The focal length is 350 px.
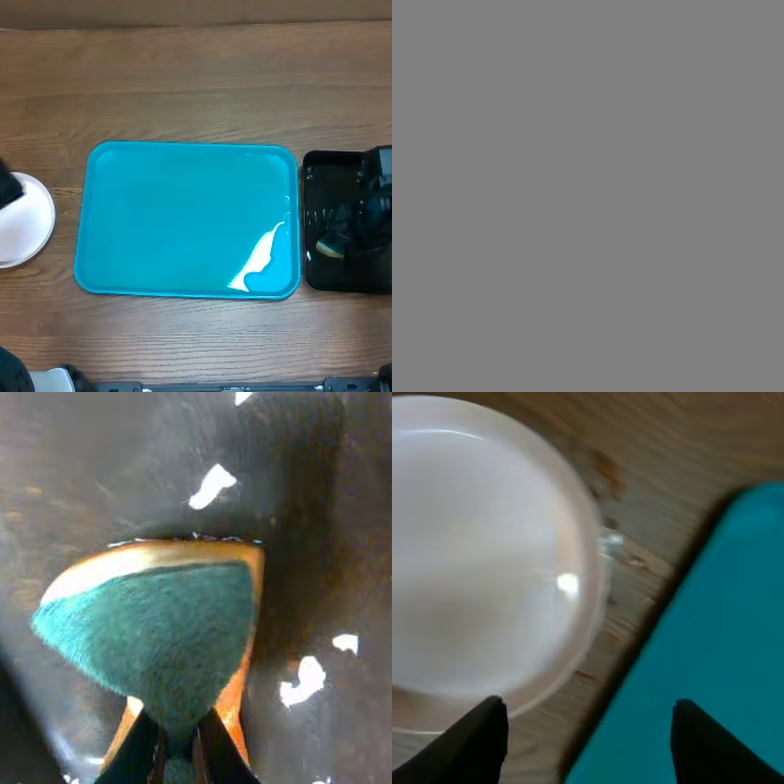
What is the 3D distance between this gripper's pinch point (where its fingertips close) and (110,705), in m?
0.03

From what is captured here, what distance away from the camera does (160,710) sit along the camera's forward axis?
74 mm

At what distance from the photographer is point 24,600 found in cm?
10.7

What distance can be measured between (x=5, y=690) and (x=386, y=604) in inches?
4.66

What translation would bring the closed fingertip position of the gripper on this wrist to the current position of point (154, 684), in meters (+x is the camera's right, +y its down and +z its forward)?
(-0.004, -0.014, -0.022)

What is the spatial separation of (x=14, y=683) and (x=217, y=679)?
0.265ft

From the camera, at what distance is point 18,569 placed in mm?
103

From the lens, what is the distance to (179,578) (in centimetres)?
7.3

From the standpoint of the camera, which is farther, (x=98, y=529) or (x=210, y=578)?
(x=98, y=529)

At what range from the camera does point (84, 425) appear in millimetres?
85

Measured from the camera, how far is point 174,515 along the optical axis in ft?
0.29

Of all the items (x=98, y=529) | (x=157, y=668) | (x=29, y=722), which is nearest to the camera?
(x=157, y=668)

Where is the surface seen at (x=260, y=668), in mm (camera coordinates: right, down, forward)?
(18, 23, 103)

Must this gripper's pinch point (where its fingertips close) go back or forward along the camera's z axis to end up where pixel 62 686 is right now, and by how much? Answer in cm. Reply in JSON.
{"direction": "forward", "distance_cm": 2.3}

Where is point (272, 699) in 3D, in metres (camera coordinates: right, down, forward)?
(0.023, 0.033, 0.106)

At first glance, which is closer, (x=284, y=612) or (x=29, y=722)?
(x=284, y=612)

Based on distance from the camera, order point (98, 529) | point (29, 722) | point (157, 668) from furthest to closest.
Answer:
point (29, 722) > point (98, 529) > point (157, 668)

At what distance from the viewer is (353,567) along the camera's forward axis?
0.09 metres

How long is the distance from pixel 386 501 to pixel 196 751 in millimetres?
69

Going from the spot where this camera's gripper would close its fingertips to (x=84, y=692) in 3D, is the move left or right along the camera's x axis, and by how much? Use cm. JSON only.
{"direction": "left", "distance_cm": 3.2}

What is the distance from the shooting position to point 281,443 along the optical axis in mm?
80

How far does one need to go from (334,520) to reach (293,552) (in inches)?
0.47

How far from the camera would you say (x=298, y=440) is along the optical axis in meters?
0.08

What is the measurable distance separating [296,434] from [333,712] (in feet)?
0.25

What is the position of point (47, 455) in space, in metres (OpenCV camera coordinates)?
(-0.039, -0.034, 0.089)

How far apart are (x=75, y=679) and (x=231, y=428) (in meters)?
0.09
